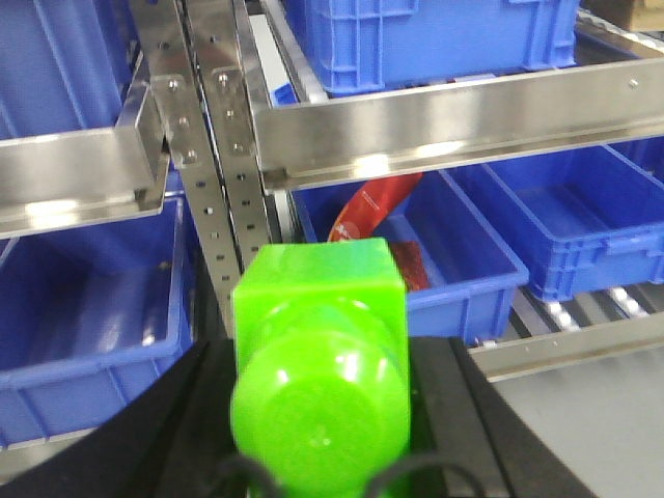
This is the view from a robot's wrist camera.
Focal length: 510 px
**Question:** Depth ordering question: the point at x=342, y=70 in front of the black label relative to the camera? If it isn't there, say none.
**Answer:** none

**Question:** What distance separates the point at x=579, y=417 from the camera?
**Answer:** 112.8 cm or so.

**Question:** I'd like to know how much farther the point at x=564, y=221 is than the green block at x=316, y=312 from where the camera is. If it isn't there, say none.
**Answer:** I'd say 136.0 cm.

